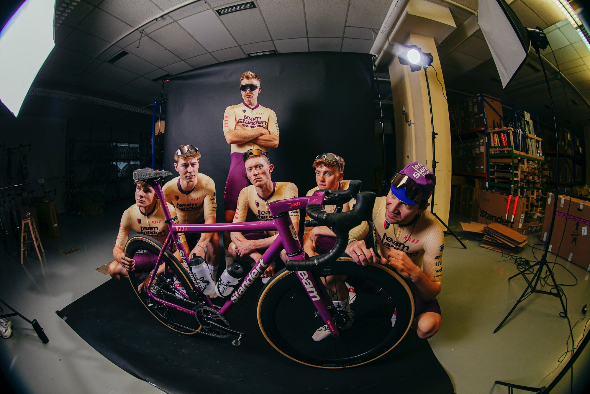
The photo places the cardboard box at (499, 210) at a depth of 2.70 m.
From the viewpoint of this photo, pixel (124, 92) is 2.45 m away.
Pixel (242, 281) sits 2.30 m from the camera.
Relative to the camera, pixel (308, 38) sits at a depth of 2.17 m.
The camera depth at pixel (278, 153) is 2.38 m.
The distance of the cardboard box at (499, 210) from pixel (278, 153) is about 2.89 m.
